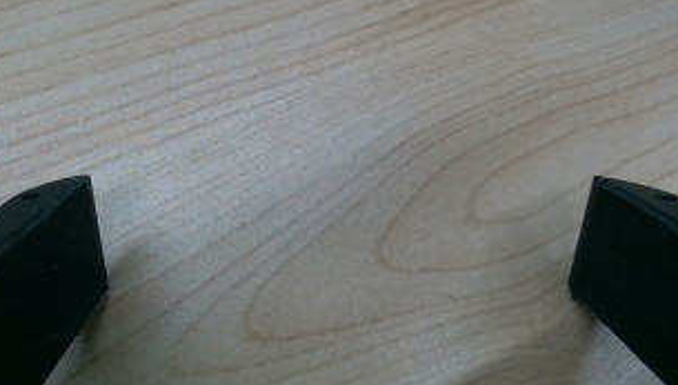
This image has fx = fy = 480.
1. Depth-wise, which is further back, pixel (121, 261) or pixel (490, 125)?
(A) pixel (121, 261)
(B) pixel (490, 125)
B
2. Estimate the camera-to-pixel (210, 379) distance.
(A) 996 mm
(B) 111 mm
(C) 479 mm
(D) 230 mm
B
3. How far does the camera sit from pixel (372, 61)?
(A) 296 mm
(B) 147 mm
B
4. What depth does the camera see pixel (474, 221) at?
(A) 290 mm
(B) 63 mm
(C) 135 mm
C
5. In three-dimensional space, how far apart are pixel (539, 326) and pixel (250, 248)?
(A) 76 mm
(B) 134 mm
A
